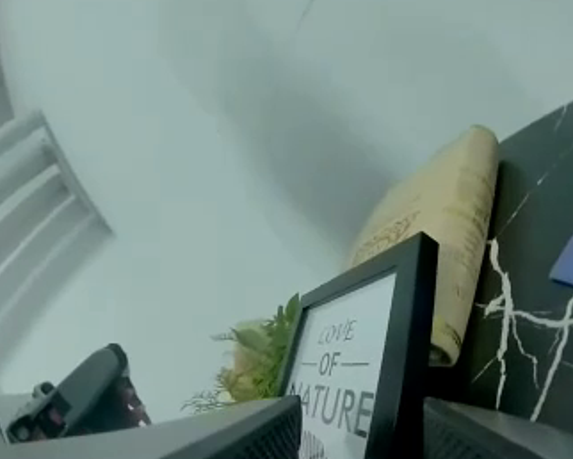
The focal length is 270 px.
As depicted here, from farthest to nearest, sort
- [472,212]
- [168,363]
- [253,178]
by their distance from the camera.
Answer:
1. [168,363]
2. [253,178]
3. [472,212]

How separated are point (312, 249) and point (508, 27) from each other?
1.773ft

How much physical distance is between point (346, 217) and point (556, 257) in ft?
1.393

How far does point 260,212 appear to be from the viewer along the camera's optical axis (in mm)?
639

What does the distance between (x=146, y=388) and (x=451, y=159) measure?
138.5cm

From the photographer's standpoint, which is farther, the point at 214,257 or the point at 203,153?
the point at 214,257

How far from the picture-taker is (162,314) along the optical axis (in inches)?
49.22

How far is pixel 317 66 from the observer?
36.6 centimetres

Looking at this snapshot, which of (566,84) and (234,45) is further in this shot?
(234,45)

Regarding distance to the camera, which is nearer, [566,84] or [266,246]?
[566,84]

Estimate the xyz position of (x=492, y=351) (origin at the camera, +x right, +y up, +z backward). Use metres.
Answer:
(0.096, -0.058, -0.095)

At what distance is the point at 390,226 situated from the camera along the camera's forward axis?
21.9 centimetres

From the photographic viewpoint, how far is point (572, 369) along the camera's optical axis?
0.054 m

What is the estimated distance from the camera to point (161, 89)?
22.00 inches

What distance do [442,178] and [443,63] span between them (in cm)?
19.9

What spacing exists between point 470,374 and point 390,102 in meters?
0.351

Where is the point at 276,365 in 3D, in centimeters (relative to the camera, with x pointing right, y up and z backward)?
(-1.5, -14.3, -26.7)

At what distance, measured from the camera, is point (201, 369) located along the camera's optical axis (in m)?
1.174

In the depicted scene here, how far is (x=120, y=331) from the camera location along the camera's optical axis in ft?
3.780

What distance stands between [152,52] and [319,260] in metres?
0.583

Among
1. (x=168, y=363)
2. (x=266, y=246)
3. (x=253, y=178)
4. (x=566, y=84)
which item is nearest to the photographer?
(x=566, y=84)

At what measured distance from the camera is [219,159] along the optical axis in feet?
1.962

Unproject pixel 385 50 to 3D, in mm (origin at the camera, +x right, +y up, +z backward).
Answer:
(114, 236, -303)
